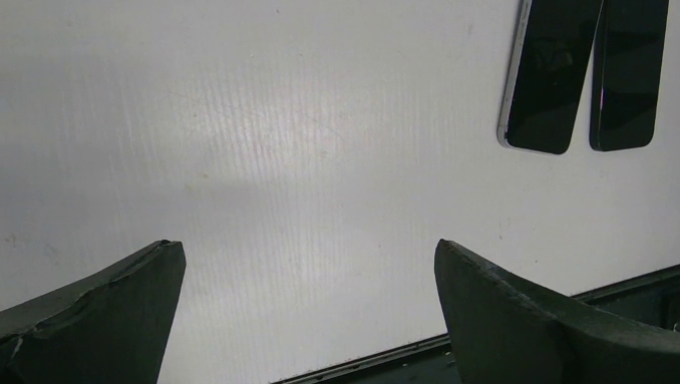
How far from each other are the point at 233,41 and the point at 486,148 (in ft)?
0.66

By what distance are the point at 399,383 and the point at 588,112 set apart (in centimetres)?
26.9

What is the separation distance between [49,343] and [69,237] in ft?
0.59

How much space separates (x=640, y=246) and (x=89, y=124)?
0.48 m

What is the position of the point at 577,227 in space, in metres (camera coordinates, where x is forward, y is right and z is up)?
(0.389, 0.205, -0.031)

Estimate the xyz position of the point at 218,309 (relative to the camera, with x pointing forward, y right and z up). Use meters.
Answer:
(0.264, -0.076, -0.074)

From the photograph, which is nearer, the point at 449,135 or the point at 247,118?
the point at 247,118

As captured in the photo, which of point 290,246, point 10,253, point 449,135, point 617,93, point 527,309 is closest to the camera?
point 527,309

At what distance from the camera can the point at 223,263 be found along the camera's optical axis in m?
0.26

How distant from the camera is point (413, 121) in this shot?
304 millimetres

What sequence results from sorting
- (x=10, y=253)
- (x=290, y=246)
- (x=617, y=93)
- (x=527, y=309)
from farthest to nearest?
1. (x=617, y=93)
2. (x=290, y=246)
3. (x=10, y=253)
4. (x=527, y=309)

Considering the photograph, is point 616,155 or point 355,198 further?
point 616,155

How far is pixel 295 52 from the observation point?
26.3 cm

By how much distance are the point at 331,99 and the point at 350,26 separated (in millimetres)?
47

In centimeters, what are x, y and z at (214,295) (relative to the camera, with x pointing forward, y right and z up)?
(26.2, -7.8, -6.4)

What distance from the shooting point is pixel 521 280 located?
10.7 centimetres

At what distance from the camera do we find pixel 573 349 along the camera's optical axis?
0.07 meters

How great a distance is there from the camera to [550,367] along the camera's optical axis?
77 millimetres

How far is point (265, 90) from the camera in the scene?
258mm

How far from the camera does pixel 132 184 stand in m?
0.23

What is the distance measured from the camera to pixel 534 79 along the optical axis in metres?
0.34

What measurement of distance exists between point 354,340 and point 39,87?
0.25m

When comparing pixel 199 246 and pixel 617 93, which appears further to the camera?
pixel 617 93
